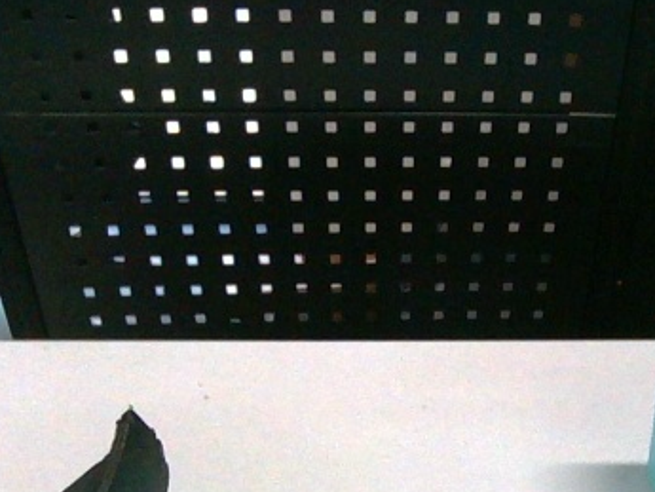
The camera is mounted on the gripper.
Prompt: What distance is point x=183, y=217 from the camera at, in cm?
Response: 77.9 centimeters.

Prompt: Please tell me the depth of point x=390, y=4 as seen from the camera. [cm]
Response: 67.8 centimeters.

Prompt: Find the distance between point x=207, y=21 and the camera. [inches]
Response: 27.3 inches.

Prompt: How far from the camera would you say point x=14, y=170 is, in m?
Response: 0.767 meters.

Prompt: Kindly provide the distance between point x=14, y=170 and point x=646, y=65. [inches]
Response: 23.7 inches.

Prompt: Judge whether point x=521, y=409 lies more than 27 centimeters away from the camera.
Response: Yes.

